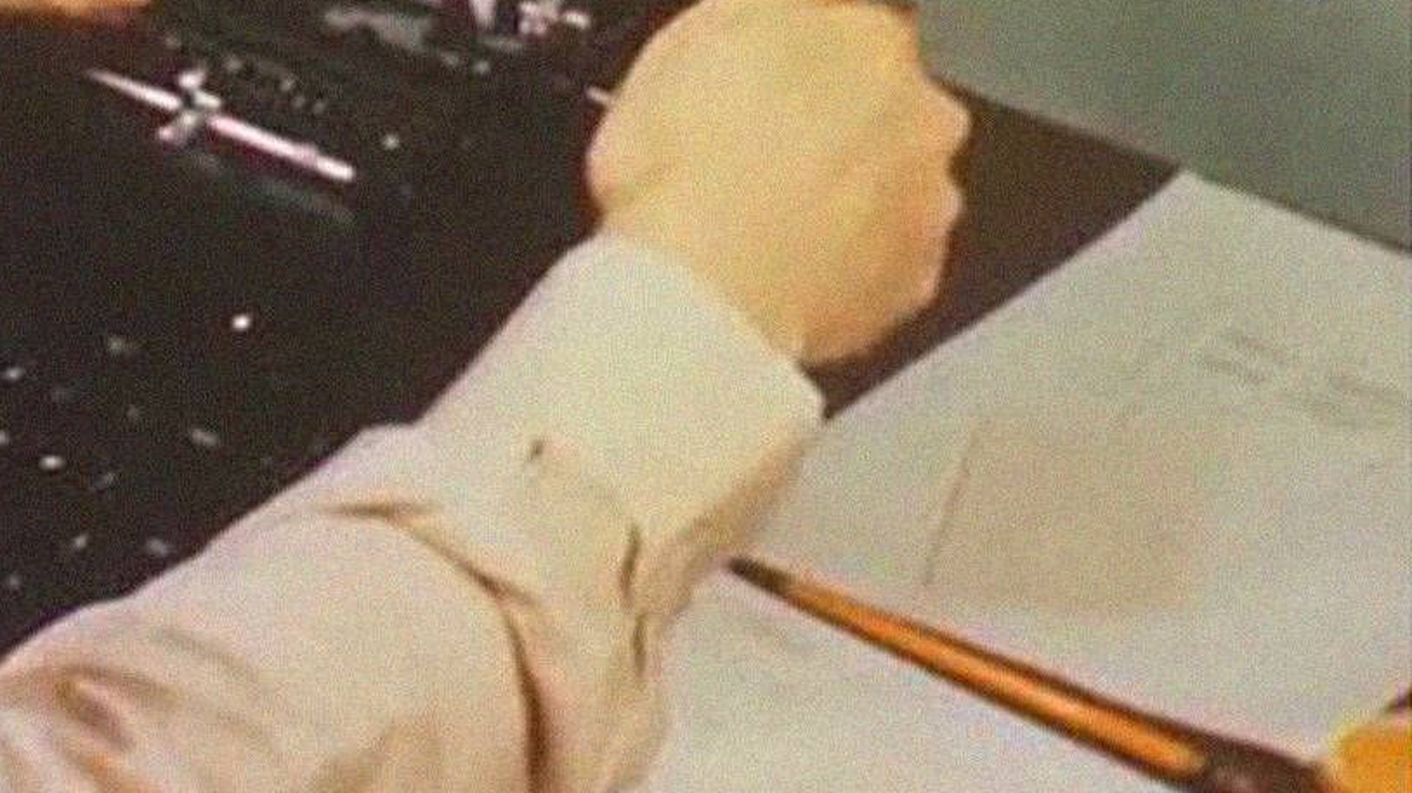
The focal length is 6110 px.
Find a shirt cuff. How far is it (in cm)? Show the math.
Pixel: (637, 405)
Edges: (509, 325), (771, 493)
Size in pixels = √((771 - 509)² + (493 - 325)²) = 311 px
Actual size ≈ 6.6 cm
Depth = focal length × actual size / size in pixels = 6110 × 6.6 / 311 = 129.7 cm
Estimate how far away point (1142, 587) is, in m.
1.482
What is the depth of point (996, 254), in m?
1.640
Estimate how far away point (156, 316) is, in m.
1.487
